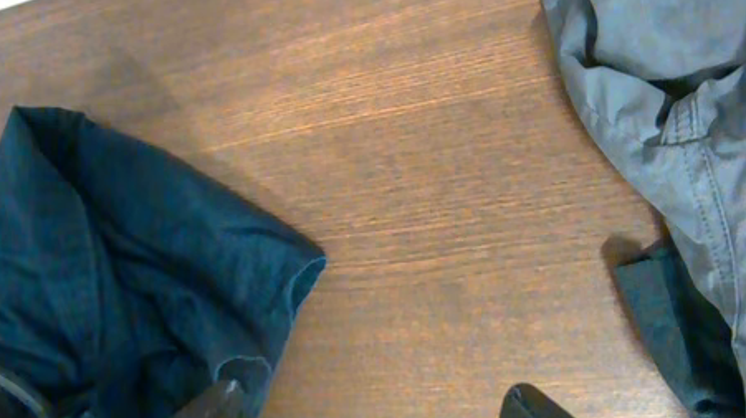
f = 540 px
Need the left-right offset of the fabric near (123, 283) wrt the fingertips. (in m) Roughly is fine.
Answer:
My estimate is 0.17 m left.
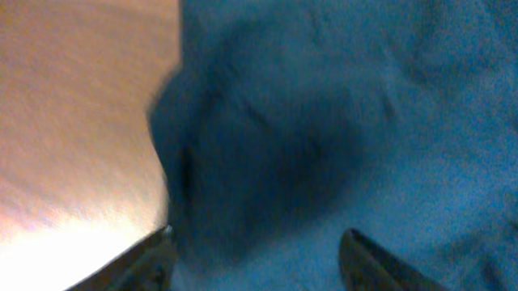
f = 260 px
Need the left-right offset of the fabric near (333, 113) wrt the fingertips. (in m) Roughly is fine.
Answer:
My estimate is 0.07 m right.
